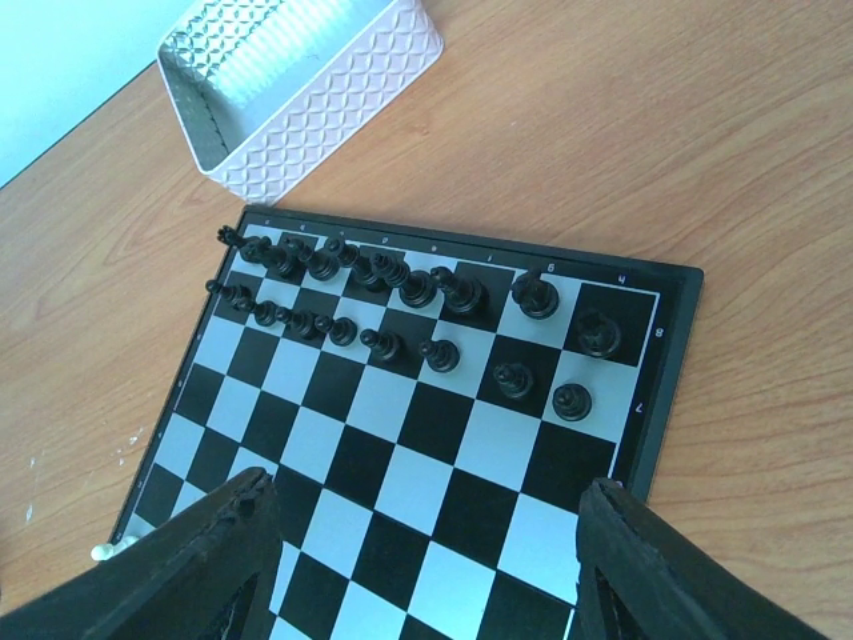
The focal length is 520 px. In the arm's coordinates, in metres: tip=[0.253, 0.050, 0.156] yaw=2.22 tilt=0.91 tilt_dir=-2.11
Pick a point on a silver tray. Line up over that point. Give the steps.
Silver tray: pixel (273, 80)
Where the gripper would land: (587, 500)
Offset right in the image ~ -0.205 m
Offset up in the image ~ 0.310 m
Image right, in the arm's axes = (cos(yaw), sin(yaw)) = (cos(2.22), sin(2.22)) = (-0.605, 0.797)
Image up, in the arm's axes = (-sin(yaw), cos(yaw)) = (-0.797, -0.605)
Move = offset right * image right + offset up * image up = -0.205 * (-0.605, 0.797) + 0.310 * (-0.797, -0.605) = (-0.123, -0.351) m
Target = tip + move = (0.253, 0.050) + (-0.123, -0.351) = (0.130, -0.301) m
Distance to move = sqrt((-0.123)**2 + (-0.351)**2) = 0.372 m
Lined up already (within 0.02 m)? 0.372 >= 0.02, so no
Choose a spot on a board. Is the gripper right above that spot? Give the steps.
Board: pixel (431, 487)
Where the gripper would land: (587, 500)
Offset right in the image ~ -0.064 m
Offset up in the image ~ 0.006 m
Image right, in the arm's axes = (cos(yaw), sin(yaw)) = (cos(2.22), sin(2.22)) = (-0.605, 0.797)
Image up, in the arm's axes = (-sin(yaw), cos(yaw)) = (-0.797, -0.605)
Move = offset right * image right + offset up * image up = -0.064 * (-0.605, 0.797) + 0.006 * (-0.797, -0.605) = (0.034, -0.055) m
Target = tip + move = (0.253, 0.050) + (0.034, -0.055) = (0.287, -0.005) m
Distance to move = sqrt(0.034**2 + (-0.055)**2) = 0.065 m
Lined up (within 0.02 m)? 0.065 >= 0.02, so no
